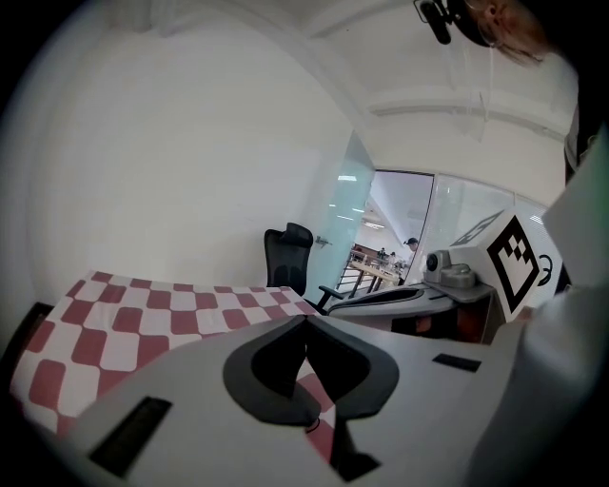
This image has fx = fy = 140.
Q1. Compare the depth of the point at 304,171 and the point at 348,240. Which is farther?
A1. Between the point at 304,171 and the point at 348,240, the more distant from the lens is the point at 348,240.

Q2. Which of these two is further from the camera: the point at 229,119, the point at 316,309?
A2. Of the pair the point at 229,119 and the point at 316,309, the one farther out is the point at 316,309.

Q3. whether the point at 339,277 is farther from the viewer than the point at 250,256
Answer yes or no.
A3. yes

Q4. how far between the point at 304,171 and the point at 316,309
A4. From the point at 304,171 to the point at 316,309 it is 1.24 meters.

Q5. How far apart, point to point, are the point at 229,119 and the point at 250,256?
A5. The actual distance between the point at 229,119 and the point at 250,256 is close to 1.01 meters.

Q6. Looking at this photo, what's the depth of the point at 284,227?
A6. The photo places the point at 284,227 at a depth of 1.29 meters.

